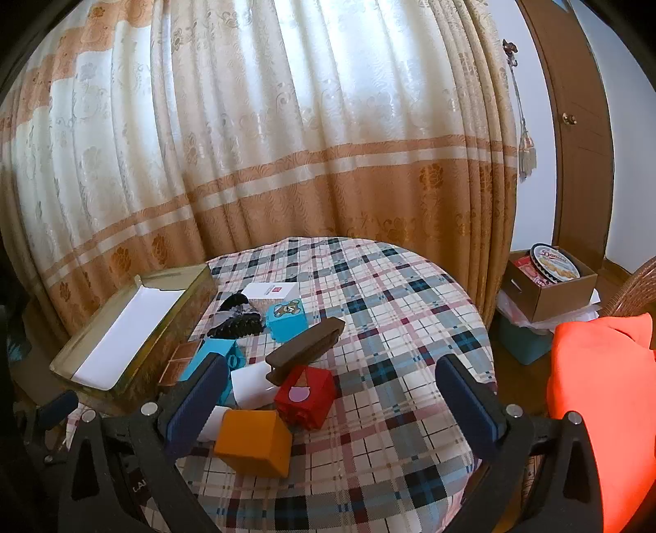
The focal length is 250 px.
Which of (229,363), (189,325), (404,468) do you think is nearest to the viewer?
(404,468)

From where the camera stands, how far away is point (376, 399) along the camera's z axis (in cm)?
17.8

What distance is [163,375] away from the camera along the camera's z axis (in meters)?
0.219

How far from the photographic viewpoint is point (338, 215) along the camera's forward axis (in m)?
0.609

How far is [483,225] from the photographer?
0.623 m

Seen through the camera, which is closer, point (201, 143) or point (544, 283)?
point (201, 143)

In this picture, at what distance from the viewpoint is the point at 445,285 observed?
285 millimetres

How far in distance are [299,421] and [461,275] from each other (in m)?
0.686

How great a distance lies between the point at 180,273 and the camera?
1.340ft

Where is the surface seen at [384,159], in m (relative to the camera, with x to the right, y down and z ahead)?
(0.140, -0.320, 0.587)

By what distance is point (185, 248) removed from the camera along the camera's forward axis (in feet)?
1.957

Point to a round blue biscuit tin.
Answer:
[553, 263]

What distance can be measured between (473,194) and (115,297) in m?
0.864

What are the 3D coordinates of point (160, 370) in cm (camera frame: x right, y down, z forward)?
(-19.7, 10.2, 23.0)

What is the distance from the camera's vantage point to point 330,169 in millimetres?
552

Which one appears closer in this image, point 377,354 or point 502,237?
point 377,354

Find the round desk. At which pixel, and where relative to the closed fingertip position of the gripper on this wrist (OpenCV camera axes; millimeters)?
[394, 328], offset (63, 10, 117)

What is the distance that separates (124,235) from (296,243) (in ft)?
1.860

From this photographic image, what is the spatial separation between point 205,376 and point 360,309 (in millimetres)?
222
